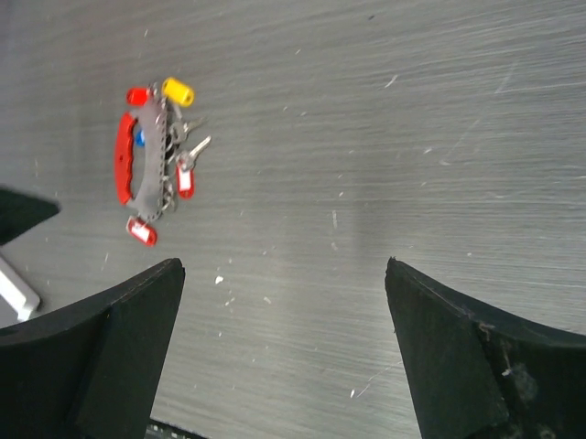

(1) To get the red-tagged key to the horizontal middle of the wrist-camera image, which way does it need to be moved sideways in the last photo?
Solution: right
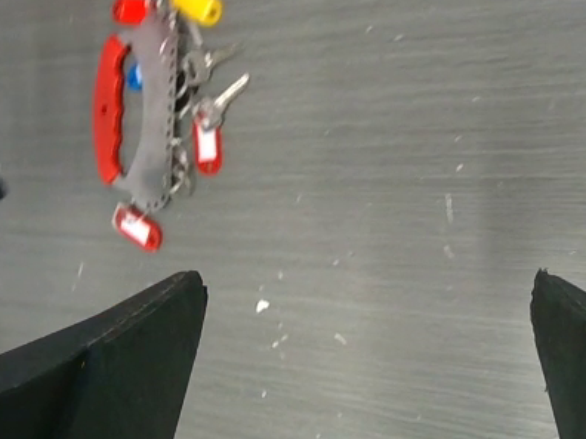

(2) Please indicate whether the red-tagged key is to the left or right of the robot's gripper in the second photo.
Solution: left
